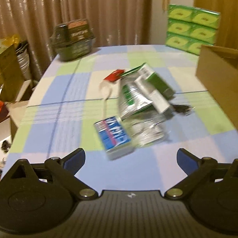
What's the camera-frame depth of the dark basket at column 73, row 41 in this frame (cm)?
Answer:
54.8
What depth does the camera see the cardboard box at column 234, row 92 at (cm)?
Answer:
28.7
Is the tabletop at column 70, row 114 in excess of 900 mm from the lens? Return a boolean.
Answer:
False
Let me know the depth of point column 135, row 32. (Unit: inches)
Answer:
54.5
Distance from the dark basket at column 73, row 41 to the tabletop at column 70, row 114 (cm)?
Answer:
36.2
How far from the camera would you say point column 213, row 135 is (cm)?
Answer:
29.6
